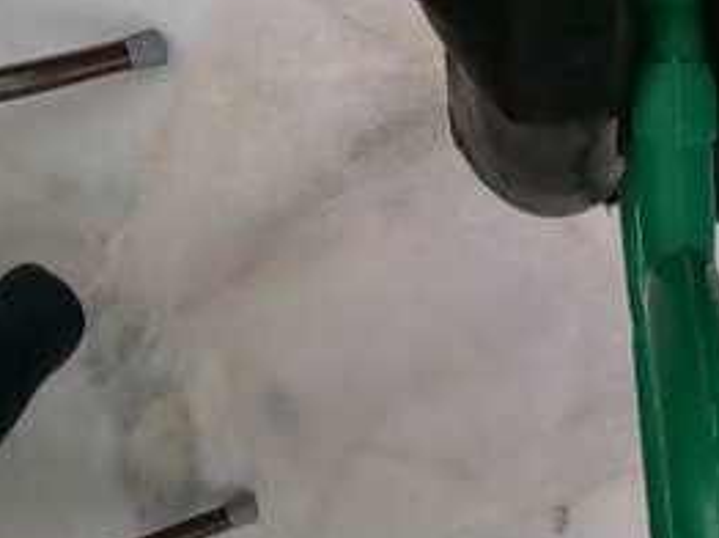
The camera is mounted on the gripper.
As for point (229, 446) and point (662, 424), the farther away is point (229, 446).
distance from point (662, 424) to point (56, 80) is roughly 0.761 meters
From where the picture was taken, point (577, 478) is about 0.845 meters away.
